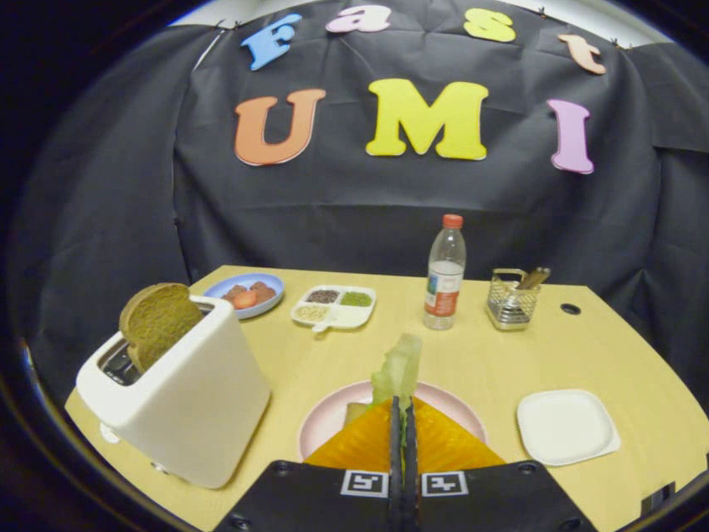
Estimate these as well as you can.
Which one is less deep in the scene, the wooden table at pixel x=624, y=352 or the blue plate at pixel x=271, y=283? Tell me briefly.
Answer: Going with the wooden table.
Which one is less deep in the scene, the point at x=402, y=105 or the white square tray at pixel x=565, y=426? Tell me briefly.
Answer: Going with the white square tray at pixel x=565, y=426.
Which one is less deep in the scene, the point at x=376, y=301 or the pink plate at pixel x=456, y=406? Tell me briefly.
Answer: Going with the pink plate at pixel x=456, y=406.
Which one is less deep in the scene, the point at x=257, y=374 or the point at x=545, y=303? Tell me briefly.
Answer: Going with the point at x=257, y=374.
Which one is less deep in the scene, the point at x=473, y=250 or the point at x=305, y=445? Tell me briefly.
Answer: Going with the point at x=305, y=445.
What's the camera depth reading for the point at x=453, y=303? Use centimeters. Answer in a sentence.
Answer: That's 45.8cm.
Please compute the straight-line distance between the pink plate at pixel x=456, y=406 and the white square tray at pixel x=565, y=426. Use centimeters. Answer in a sentence.
Answer: They're about 16.0cm apart.
